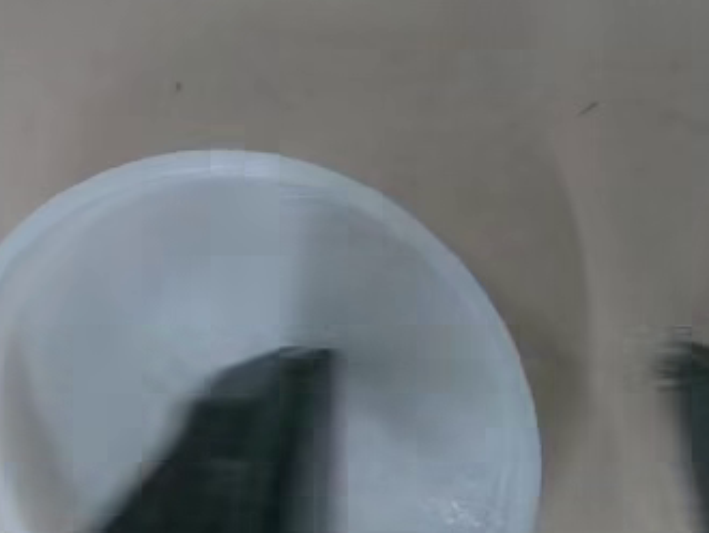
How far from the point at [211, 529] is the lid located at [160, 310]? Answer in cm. Estimated: 4.2 cm.
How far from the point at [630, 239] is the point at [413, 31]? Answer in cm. Estimated: 3.5 cm.
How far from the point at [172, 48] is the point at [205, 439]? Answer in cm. Estimated: 5.1 cm.
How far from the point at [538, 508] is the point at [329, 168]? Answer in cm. Estimated: 4.7 cm.
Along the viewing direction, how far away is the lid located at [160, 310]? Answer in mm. 102 mm, roughly.
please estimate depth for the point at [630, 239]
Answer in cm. Roughly 9.6 cm from the viewpoint.
